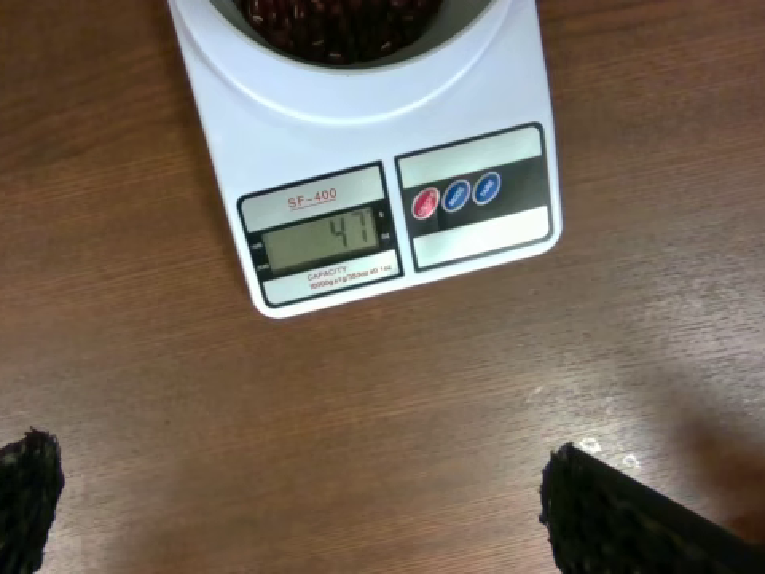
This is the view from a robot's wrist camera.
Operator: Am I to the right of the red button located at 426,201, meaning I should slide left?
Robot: no
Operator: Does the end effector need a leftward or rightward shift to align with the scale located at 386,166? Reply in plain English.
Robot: To reach the scale located at 386,166, the hand has to go right.
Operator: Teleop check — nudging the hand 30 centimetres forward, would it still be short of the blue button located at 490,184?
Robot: no
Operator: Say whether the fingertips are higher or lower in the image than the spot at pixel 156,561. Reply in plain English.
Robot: In the image, the fingertips appear higher than the spot at pixel 156,561.
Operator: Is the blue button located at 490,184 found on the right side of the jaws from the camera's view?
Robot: yes
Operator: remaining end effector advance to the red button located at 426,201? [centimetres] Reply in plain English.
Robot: Depth-wise, along the approach, the red button located at 426,201 lies in front of the fingers by 16.2 centimetres.
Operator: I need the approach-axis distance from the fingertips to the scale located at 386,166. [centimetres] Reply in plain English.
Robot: Depth-wise, along the approach, the scale located at 386,166 lies in front of the fingers by 16.3 centimetres.
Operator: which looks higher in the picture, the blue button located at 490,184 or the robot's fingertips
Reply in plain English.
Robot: The blue button located at 490,184 is higher in the picture.
